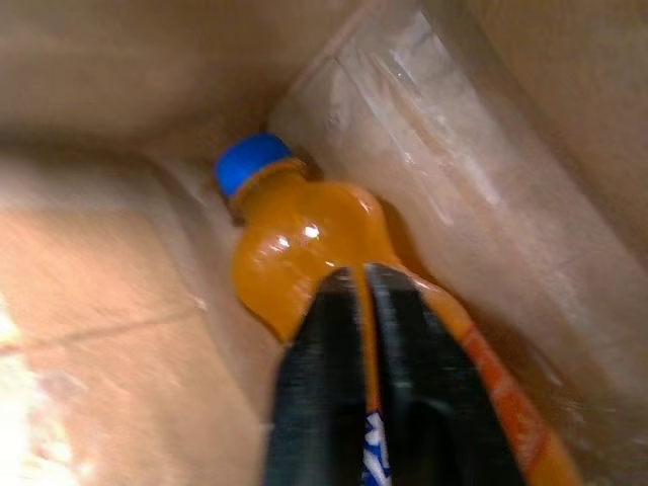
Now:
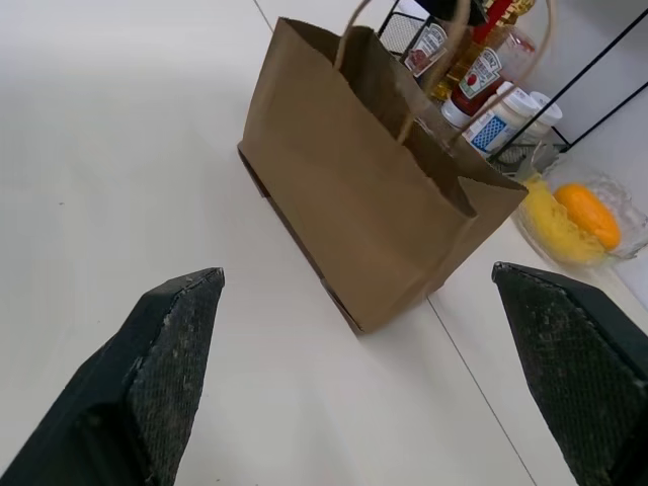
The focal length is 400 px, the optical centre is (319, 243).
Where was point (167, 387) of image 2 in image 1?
on the gripper
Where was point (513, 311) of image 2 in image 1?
on the gripper
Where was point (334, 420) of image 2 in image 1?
out of view
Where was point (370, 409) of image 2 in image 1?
out of view
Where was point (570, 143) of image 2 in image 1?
out of view
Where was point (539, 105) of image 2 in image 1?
out of view
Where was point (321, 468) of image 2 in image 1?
out of view
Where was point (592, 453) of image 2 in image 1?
on the gripper
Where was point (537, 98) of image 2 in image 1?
out of view
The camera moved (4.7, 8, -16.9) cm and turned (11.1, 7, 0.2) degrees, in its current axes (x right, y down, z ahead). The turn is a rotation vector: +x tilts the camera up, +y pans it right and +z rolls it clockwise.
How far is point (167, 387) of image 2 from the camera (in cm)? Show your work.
Same point in image 1: it moves with the camera, so can't triangulate
Depth by eye ≈ 6.9 cm
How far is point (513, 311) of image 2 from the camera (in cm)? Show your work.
Same point in image 1: it moves with the camera, so can't triangulate
Depth by eye ≈ 9.2 cm
